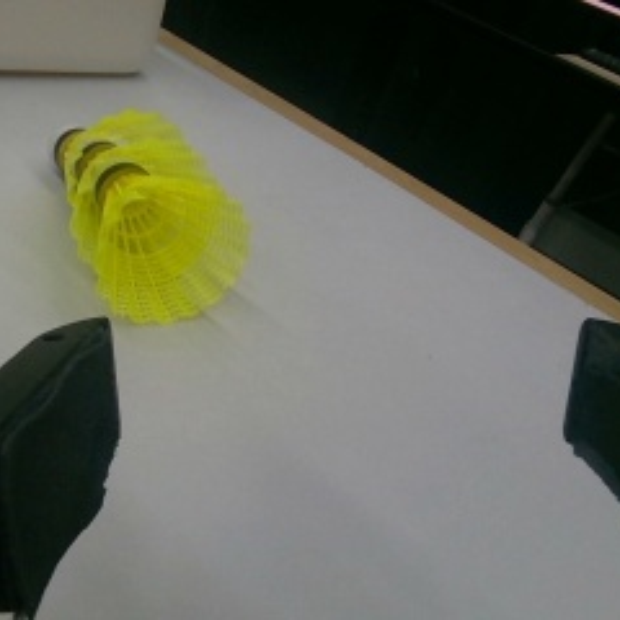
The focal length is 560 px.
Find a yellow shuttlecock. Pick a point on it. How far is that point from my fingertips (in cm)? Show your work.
Where the fingertips would meet: pixel (338, 342), depth ≈ 11.2 cm
Yellow shuttlecock: pixel (158, 226), depth ≈ 23.8 cm
Forward = object depth − fingertip depth = 23.8 − 11.2 = 12.6 cm
Right of the fingertips ≈ -6.6 cm
Down from the fingertips ≈ -4.2 cm
Straight-line distance = √(forward² + right² + down²) = √(12.6² + (-6.6)² + (-4.2)²) = 14.8 cm
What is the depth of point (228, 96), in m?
0.487
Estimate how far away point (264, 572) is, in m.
0.165
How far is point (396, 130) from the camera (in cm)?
158.8
